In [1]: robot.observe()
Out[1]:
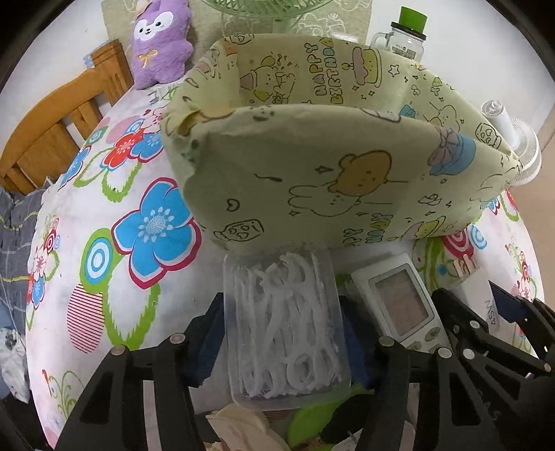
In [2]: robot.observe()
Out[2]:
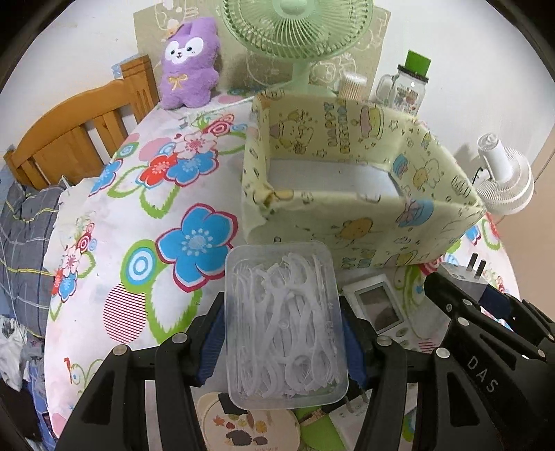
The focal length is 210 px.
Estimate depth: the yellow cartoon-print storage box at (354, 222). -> around 114 millimetres
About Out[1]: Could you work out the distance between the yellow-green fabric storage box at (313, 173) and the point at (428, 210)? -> around 79 millimetres
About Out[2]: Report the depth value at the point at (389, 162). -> around 248 millimetres
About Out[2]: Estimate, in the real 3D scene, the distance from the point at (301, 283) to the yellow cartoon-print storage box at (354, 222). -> around 44 millimetres
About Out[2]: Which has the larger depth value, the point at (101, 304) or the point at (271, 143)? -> the point at (271, 143)
